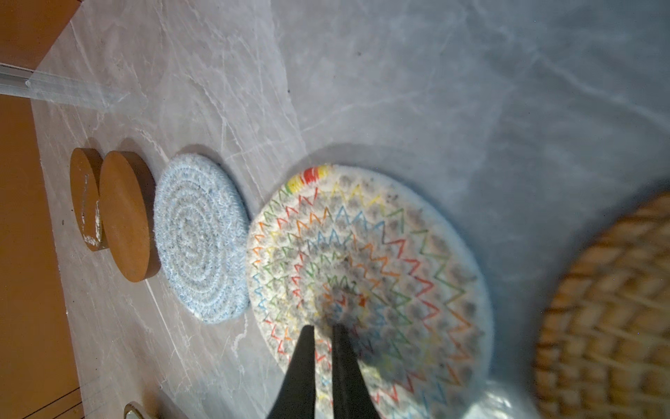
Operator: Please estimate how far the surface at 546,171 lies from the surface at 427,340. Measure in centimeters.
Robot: 5.9
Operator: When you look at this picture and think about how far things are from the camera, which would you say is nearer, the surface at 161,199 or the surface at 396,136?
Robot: surface at 396,136
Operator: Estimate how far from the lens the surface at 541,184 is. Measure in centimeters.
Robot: 6.3
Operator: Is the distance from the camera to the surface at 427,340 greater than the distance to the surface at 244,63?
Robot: no
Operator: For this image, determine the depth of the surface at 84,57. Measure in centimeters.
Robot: 24.7
